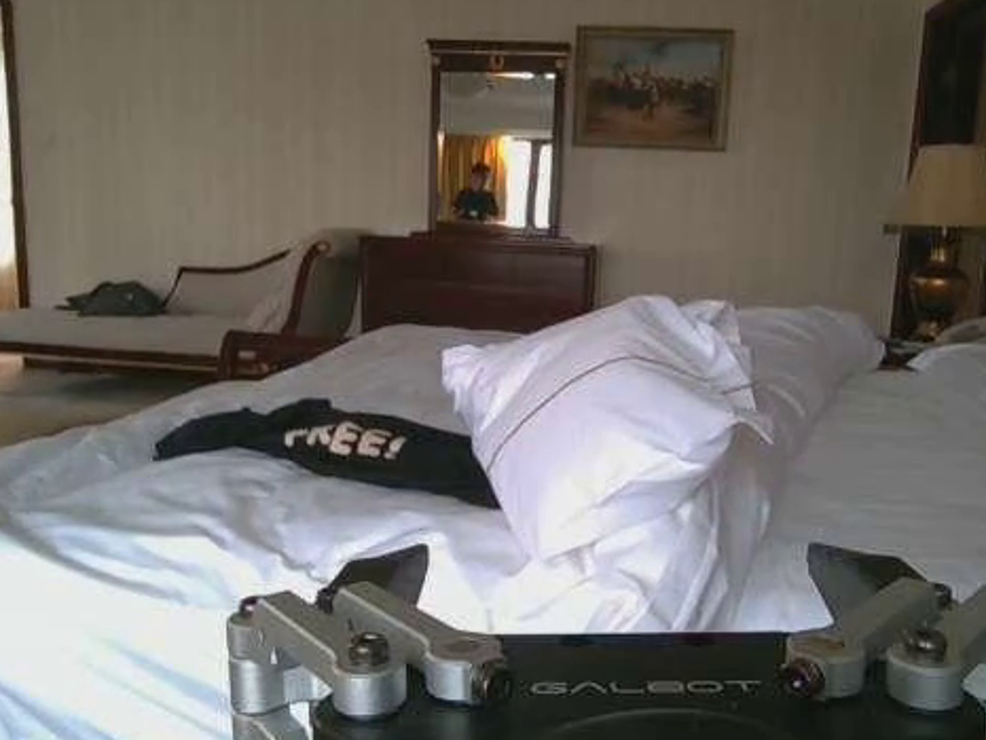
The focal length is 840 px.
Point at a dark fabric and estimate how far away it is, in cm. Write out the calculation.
Pixel: (113, 297)
Endpoints: (68, 299), (159, 299)
Size in the image = 159 − 68 = 91 px
Real size ≈ 47.7 cm
Distance = focal length × real size ÷ size in the image = 840 × 47.7 ÷ 91 = 440.3 cm
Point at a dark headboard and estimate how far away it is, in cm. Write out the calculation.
Pixel: (489, 284)
Endpoints: (362, 283), (595, 283)
Size in the image = 595 − 362 = 233 px
Real size ≈ 112.8 cm
Distance = focal length × real size ÷ size in the image = 840 × 112.8 ÷ 233 = 406.7 cm
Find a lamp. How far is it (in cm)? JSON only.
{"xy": [948, 195], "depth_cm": 287.2}
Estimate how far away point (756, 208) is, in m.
4.251
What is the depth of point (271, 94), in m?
4.367
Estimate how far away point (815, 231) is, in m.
4.242
